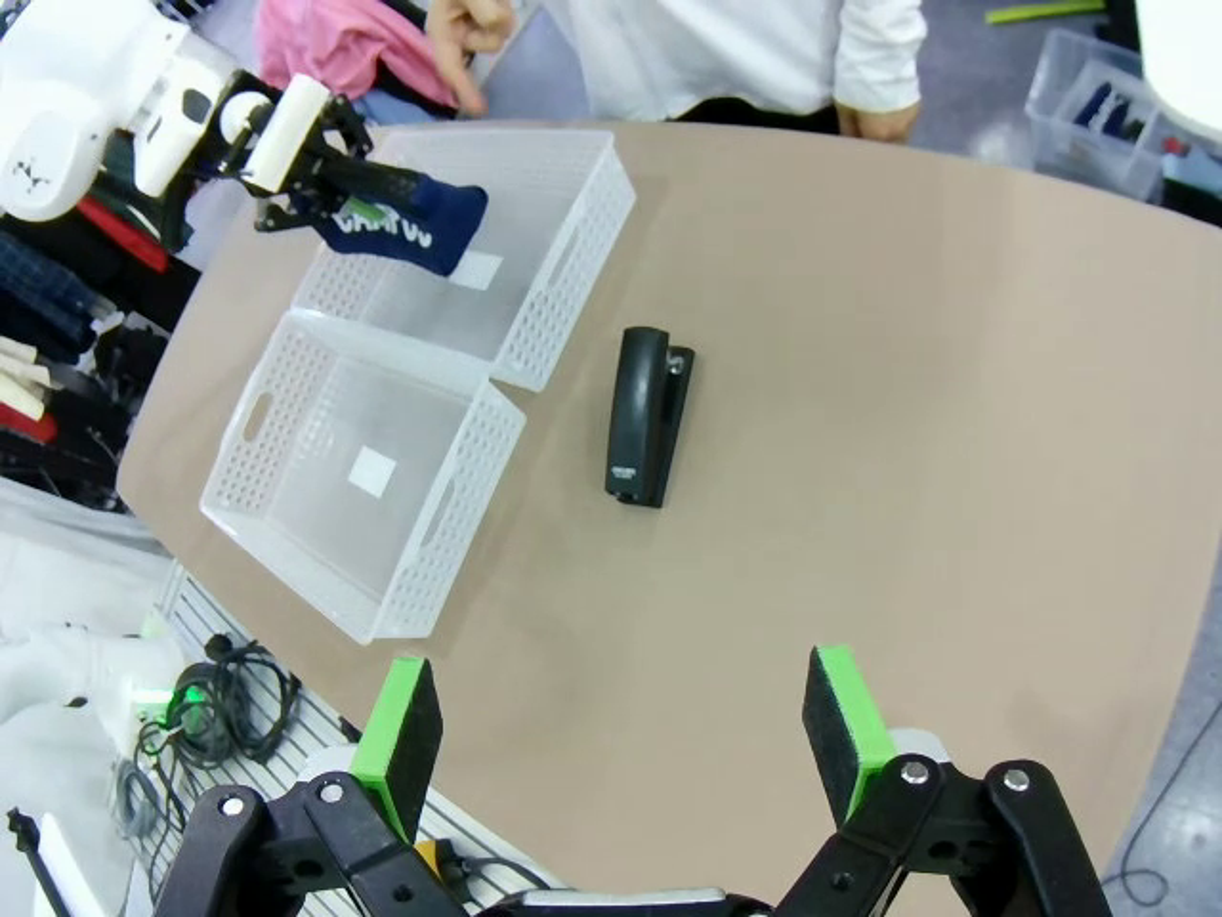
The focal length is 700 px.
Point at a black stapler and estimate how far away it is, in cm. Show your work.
Location: (655, 371)
Endpoints: (627, 503), (662, 331)
Apparent span = sqrt((662 - 627)^2 + (503 - 331)^2) = 176 px
Real span: about 11.6 cm
Depth = focal length * real span / apparent span = 700 * 11.6 / 176 = 46.1 cm
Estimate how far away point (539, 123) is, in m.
0.653
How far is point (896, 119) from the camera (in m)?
0.585
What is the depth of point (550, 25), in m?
2.261
